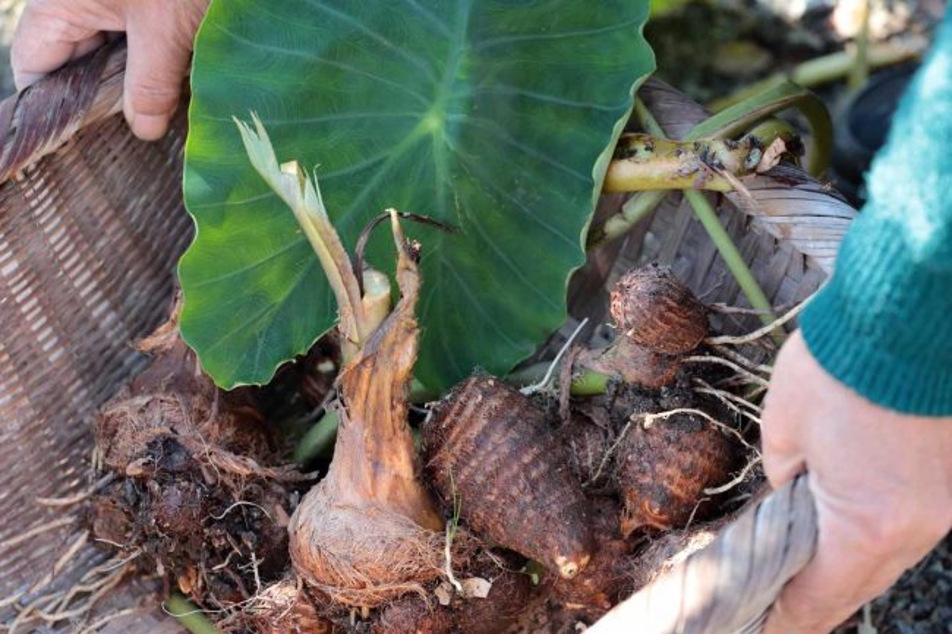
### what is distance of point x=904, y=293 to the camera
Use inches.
26.0 in

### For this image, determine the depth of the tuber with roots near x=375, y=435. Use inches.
35.6 in

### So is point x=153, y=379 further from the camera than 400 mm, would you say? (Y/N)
Y

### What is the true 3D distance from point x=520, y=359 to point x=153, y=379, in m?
0.213 m

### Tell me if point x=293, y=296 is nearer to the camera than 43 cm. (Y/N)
N

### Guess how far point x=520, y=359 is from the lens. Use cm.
101.3 cm

